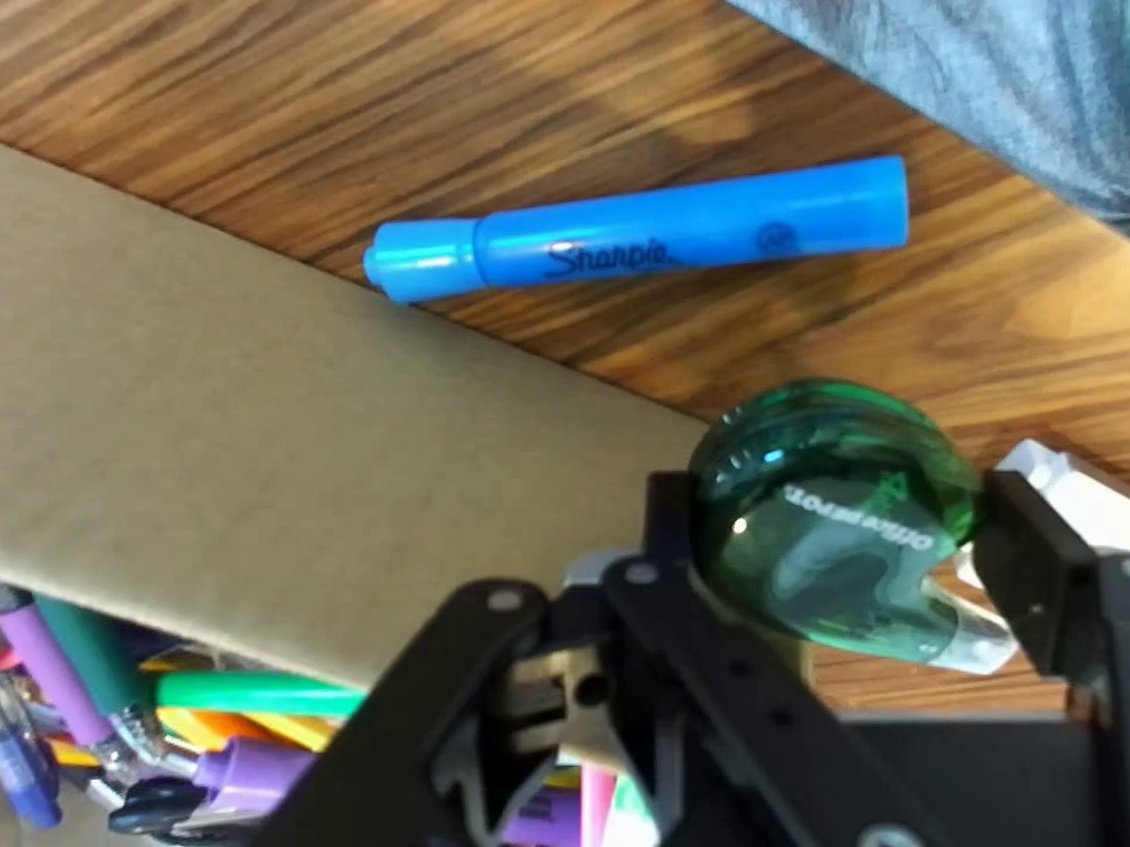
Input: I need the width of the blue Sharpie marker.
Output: Approx. 17 mm.
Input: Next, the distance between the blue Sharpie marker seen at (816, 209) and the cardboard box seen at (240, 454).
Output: Approx. 122 mm.
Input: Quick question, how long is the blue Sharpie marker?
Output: Approx. 119 mm.
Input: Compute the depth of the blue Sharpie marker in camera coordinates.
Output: Approx. 176 mm.
